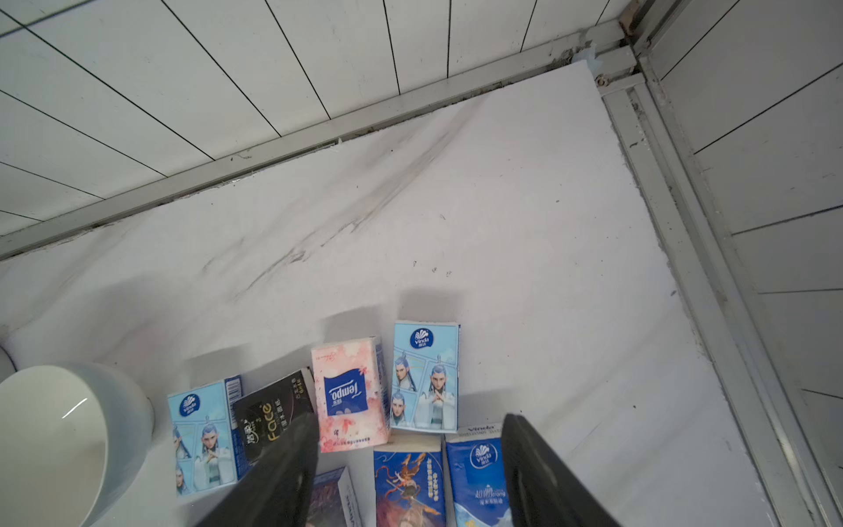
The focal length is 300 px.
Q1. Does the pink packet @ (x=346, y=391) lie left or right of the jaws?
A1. left

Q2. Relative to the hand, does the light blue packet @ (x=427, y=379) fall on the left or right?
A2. right

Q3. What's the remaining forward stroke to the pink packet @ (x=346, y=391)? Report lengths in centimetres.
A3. 9.7

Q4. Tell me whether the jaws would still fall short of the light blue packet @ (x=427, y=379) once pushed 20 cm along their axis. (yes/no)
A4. No

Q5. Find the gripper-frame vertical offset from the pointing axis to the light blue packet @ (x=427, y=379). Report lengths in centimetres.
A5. 8.2 down

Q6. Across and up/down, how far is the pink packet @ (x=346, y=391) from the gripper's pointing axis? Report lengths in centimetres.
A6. 5.0 left; 9.4 down

